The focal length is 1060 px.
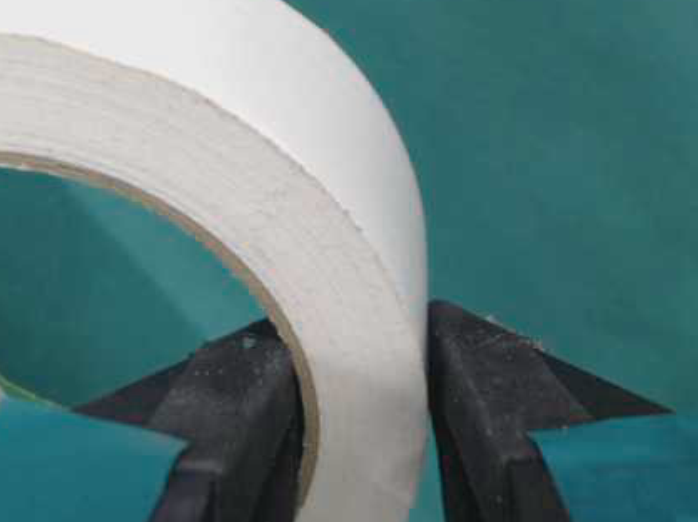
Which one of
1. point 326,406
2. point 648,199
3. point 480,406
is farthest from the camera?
point 648,199

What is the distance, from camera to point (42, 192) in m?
0.33

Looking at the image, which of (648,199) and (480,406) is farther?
(648,199)

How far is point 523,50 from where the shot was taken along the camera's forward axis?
30.9cm

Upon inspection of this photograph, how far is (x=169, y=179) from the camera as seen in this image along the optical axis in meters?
0.11

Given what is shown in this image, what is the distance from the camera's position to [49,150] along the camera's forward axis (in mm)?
113

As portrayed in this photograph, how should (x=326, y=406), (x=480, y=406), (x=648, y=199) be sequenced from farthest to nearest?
(x=648, y=199) → (x=326, y=406) → (x=480, y=406)

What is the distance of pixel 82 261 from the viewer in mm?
333

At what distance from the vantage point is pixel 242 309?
326 millimetres

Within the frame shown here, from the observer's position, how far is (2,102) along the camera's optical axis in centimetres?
10.9

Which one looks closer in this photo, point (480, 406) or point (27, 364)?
point (480, 406)

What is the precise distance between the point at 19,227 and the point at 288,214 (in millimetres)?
241

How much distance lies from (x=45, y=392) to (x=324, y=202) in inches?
9.69

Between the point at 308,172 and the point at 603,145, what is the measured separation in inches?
8.30

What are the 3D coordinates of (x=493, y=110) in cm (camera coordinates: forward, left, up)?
(31.2, -4.2, 4.4)

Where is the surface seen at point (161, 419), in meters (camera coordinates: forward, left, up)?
(0.100, 0.018, -0.015)

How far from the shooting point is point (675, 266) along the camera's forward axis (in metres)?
0.30

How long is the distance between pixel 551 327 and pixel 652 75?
0.254 feet

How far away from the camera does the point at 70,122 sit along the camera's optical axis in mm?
111

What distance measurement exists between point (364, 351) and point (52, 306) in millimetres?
230

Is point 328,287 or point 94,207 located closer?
point 328,287

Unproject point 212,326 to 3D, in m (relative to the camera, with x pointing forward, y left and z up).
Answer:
(0.327, 0.042, -0.020)
